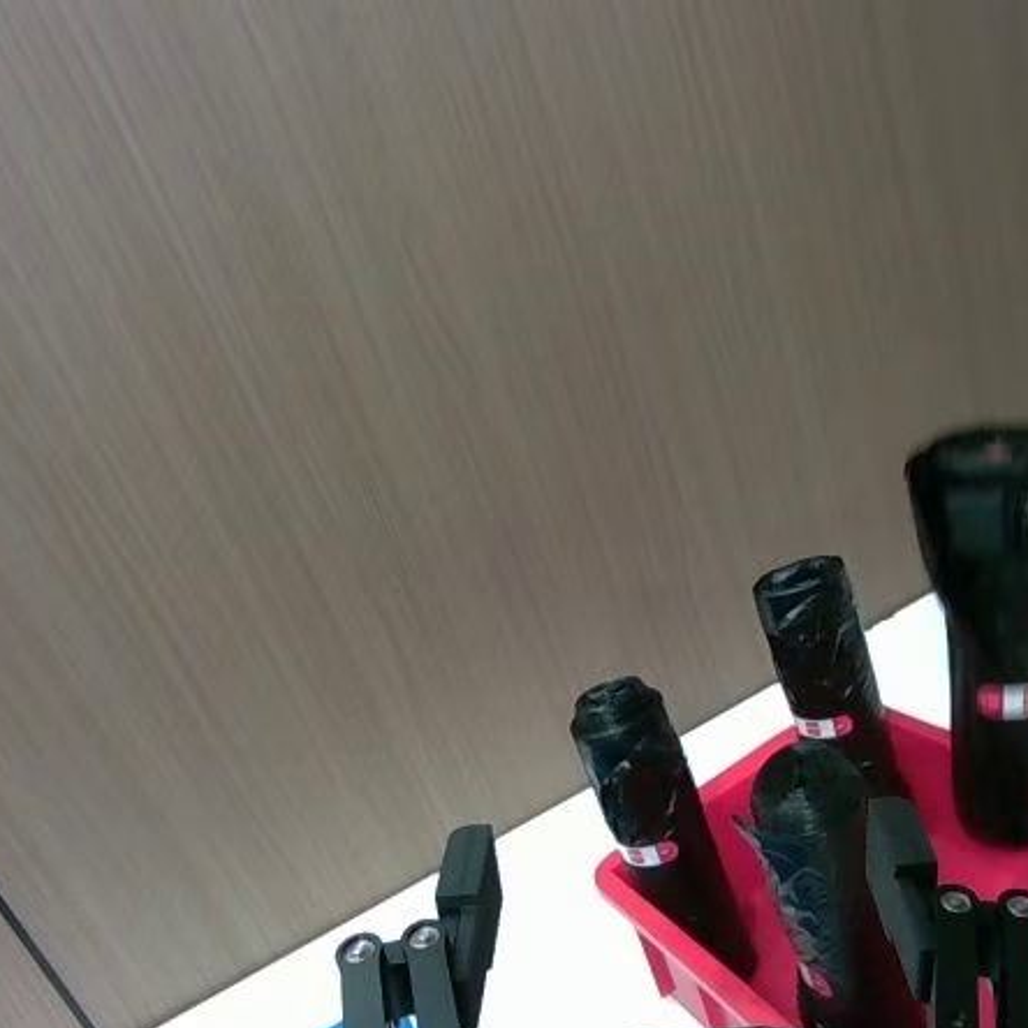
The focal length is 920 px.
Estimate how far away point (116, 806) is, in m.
0.494
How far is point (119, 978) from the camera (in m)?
0.510
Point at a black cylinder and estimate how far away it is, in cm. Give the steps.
Pixel: (623, 730)
Edge pixels: (621, 849), (705, 818)
Apparent size = √((705 − 621)² + (849 − 818)²) = 90 px
True size ≈ 4.0 cm
Distance from the camera = focal length × true size ÷ apparent size = 920 × 4.0 ÷ 90 = 40.9 cm
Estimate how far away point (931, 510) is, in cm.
30.9
